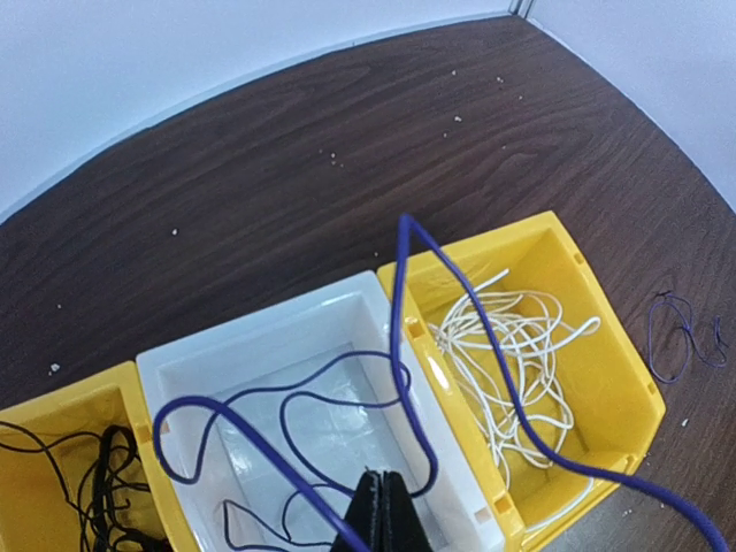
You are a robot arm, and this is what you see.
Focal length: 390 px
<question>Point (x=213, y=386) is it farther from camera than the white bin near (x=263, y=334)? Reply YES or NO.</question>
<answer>YES</answer>
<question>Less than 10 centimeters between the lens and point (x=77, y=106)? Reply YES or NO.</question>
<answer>NO</answer>
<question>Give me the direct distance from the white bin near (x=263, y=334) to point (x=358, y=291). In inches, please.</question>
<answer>1.9 inches</answer>
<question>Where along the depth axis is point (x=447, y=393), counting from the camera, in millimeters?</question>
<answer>164 millimeters</answer>
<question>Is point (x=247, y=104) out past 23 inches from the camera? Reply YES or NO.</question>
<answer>NO</answer>
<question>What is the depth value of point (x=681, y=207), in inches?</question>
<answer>14.4 inches</answer>
